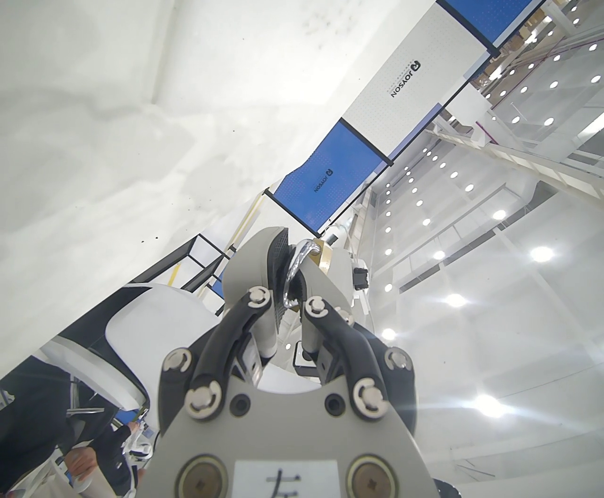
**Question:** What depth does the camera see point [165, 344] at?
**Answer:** 1.4 ft, roughly.

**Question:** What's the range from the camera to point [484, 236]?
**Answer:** Depth: 20.0 ft.

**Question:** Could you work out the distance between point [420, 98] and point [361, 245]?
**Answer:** That's roughly 22.7 ft.

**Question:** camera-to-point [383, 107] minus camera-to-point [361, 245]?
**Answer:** Depth difference is -21.1 ft.

